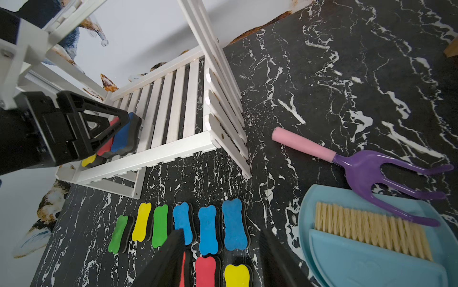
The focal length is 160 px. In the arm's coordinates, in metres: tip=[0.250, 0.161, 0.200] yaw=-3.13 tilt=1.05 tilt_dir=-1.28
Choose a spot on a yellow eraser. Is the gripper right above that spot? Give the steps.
Yellow eraser: at (236, 273)
Where the gripper would land: (279, 243)
Gap right in the picture ≈ -0.066 m
Gap up in the picture ≈ -0.036 m
Picture right, in the arm's axes = (cos(yaw), sin(yaw)) = (cos(-3.13), sin(-3.13)) = (-1.000, -0.012)
Picture up, in the arm's axes = (-sin(yaw), cos(yaw)) = (0.012, -1.000)
Move = gap right × picture right + gap up × picture up = -0.066 × (-1.000, -0.012) + (-0.036) × (0.012, -1.000) = (0.066, 0.037) m
New position = tip + move = (0.250, 0.161) + (0.066, 0.037) = (0.316, 0.198) m
Distance to move = √(0.066² + 0.037²) = 0.076 m
Lined up (within 0.02 m)? 0.076 ≥ 0.02, so no
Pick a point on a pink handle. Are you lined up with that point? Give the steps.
Pink handle: at (283, 136)
Where the gripper would land: (279, 243)
Gap right in the picture ≈ 0.036 m
Gap up in the picture ≈ 0.154 m
Picture right, in the arm's axes = (cos(yaw), sin(yaw)) = (cos(-3.13), sin(-3.13)) = (-1.000, -0.012)
Picture up, in the arm's axes = (-sin(yaw), cos(yaw)) = (0.012, -1.000)
Move = gap right × picture right + gap up × picture up = 0.036 × (-1.000, -0.012) + 0.154 × (0.012, -1.000) = (-0.034, -0.154) m
New position = tip + move = (0.250, 0.161) + (-0.034, -0.154) = (0.216, 0.007) m
Distance to move = √((-0.034)² + (-0.154)²) = 0.158 m
Lined up (within 0.02 m)? 0.158 ≥ 0.02, so no
